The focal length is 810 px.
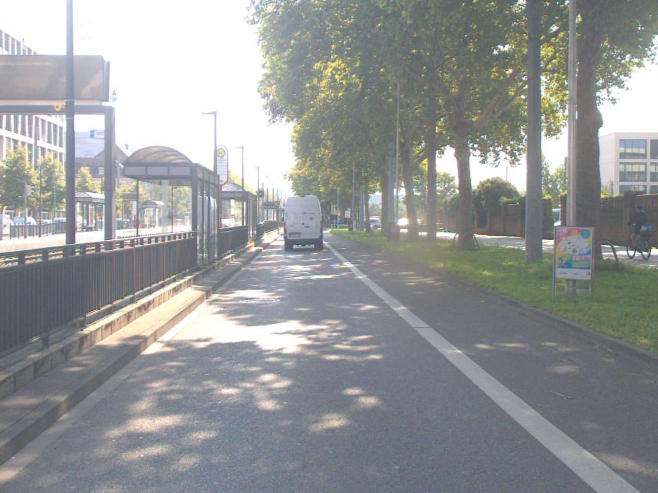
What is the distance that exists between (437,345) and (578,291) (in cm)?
570

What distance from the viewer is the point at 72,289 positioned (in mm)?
8962

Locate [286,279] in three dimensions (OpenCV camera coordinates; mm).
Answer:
(-1098, 820, 20861)

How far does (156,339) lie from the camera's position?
10.6 metres

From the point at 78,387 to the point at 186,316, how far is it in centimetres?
629

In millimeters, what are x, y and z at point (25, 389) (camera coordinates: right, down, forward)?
(-2585, 1160, 6923)

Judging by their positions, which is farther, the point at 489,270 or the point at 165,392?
the point at 489,270

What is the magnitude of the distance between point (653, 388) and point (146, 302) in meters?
7.79

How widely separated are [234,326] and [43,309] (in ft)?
14.3

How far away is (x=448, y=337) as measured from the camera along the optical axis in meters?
10.3

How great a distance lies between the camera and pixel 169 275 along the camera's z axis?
15791mm

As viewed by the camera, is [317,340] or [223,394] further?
[317,340]

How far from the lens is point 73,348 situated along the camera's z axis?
8.50m

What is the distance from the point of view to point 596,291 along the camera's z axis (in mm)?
14833

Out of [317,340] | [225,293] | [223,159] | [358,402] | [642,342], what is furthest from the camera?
[223,159]

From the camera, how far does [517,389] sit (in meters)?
7.40

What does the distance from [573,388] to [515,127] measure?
3742 cm

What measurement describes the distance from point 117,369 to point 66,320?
2.68 ft

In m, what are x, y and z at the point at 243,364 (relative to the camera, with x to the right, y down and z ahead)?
(-0.93, 1.24, 8.89)

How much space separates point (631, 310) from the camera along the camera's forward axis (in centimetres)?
1167

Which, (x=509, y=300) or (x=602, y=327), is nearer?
(x=602, y=327)

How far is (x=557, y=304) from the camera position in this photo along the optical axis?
12.8 meters

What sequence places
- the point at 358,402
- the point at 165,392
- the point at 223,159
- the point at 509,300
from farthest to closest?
the point at 223,159 > the point at 509,300 > the point at 165,392 > the point at 358,402
